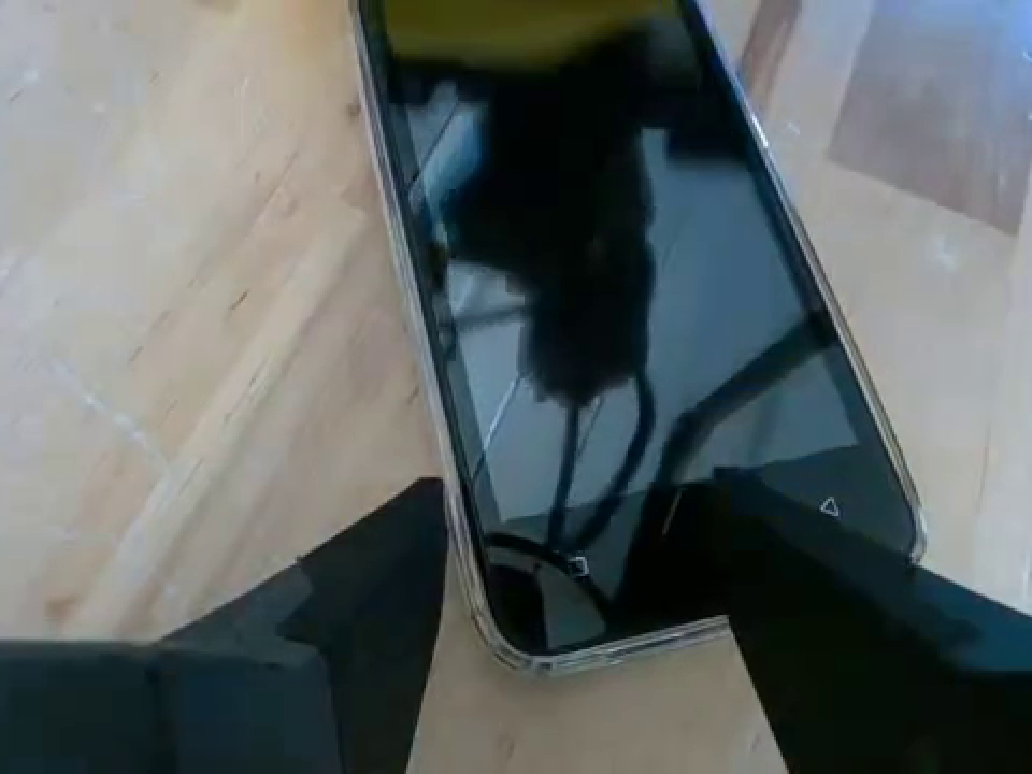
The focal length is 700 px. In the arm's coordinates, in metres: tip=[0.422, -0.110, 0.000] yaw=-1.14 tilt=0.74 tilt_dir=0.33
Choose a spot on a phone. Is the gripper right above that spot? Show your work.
Phone: pixel (646, 368)
Going straight down, the gripper lands at: (561, 517)
Gap right in the picture ~ 0.015 m
Gap up in the picture ~ 0.024 m
Picture right, in the arm's axes = (cos(yaw), sin(yaw)) = (cos(-1.14), sin(-1.14)) = (0.418, -0.909)
Picture up, in the arm's axes = (-sin(yaw), cos(yaw)) = (0.909, 0.418)
Move = gap right * picture right + gap up * picture up = 0.015 * (0.418, -0.909) + 0.024 * (0.909, 0.418) = (0.028, -0.004) m
New position = tip + move = (0.422, -0.110) + (0.028, -0.004) = (0.450, -0.114) m
Distance to move = sqrt(0.028**2 + (-0.004)**2) = 0.028 m
Lined up (within 0.02 m)? 0.028 >= 0.02, so no
